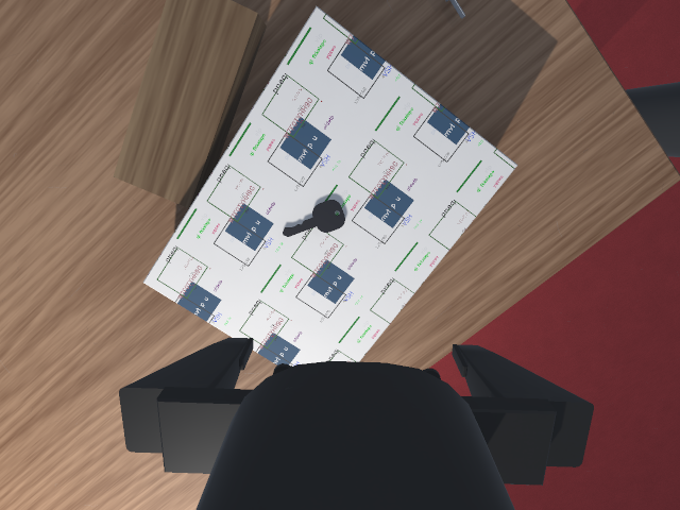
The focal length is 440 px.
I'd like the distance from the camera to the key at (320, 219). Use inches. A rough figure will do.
About 13 inches.
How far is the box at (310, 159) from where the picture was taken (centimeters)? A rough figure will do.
About 33 centimeters.
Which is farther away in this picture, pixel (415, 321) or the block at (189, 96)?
Pixel (415, 321).
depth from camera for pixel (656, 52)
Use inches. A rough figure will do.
About 42 inches.
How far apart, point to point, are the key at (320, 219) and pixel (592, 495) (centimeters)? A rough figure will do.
About 160 centimeters.
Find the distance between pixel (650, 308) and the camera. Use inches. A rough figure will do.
About 50 inches.
